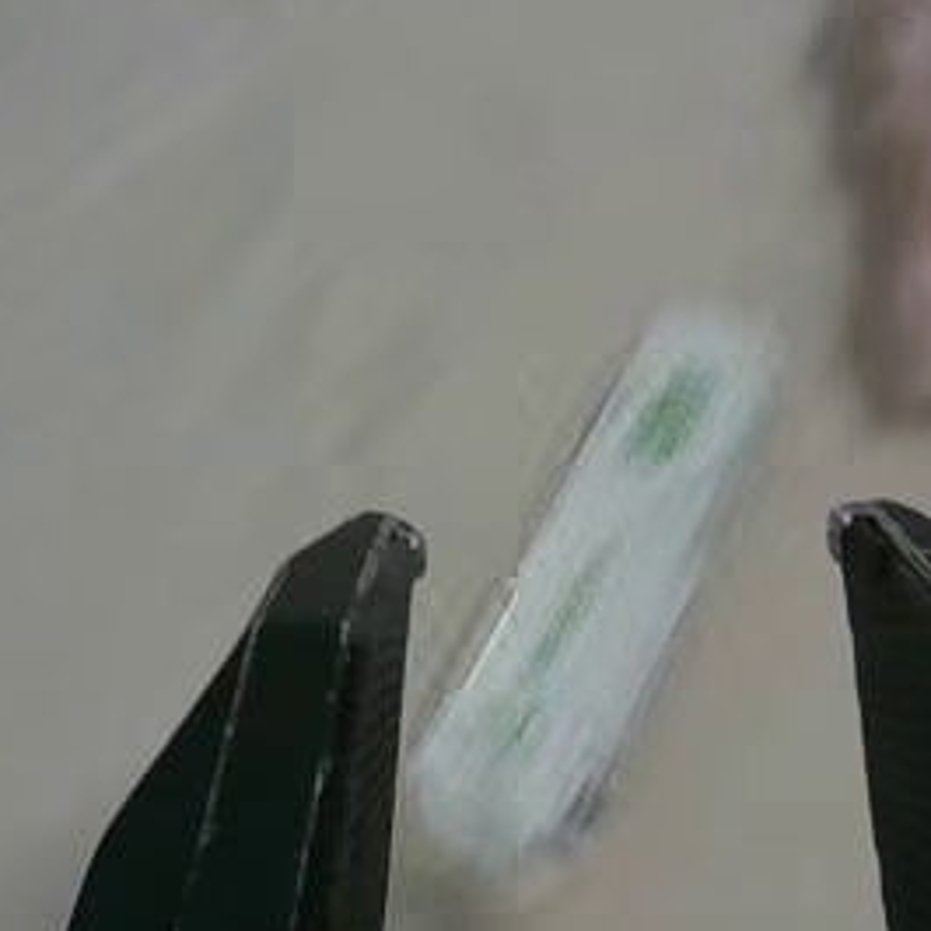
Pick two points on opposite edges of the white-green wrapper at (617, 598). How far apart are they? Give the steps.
Physical span ≈ 4.2 cm
Endpoints: (525, 548), (678, 632)
Span in pixels = √((678 − 525)² + (632 − 548)²) = 175 px
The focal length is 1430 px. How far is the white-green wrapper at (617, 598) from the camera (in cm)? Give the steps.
Distance = focal length × physical span ÷ span in pixels = 1430 × 4.2 ÷ 175 = 34.3 cm
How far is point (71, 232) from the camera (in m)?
0.432
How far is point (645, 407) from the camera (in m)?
0.334
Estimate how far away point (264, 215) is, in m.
0.422
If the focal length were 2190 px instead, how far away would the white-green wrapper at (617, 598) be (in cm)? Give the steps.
Distance = focal length × physical span ÷ span in pixels = 2190 × 4.2 ÷ 175 = 52.6 cm
